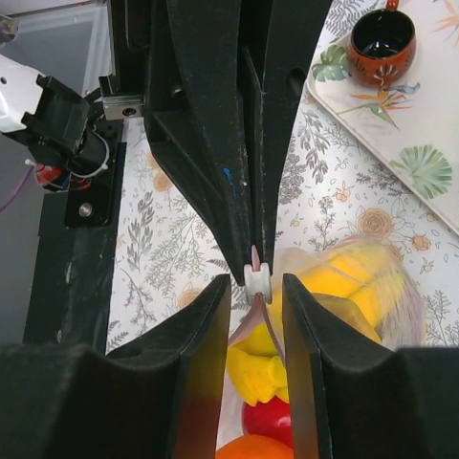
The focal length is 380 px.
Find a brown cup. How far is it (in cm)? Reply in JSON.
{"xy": [394, 29], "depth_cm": 45.4}
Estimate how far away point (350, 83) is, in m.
0.496
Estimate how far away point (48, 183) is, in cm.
53.2
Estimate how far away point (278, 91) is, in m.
0.128
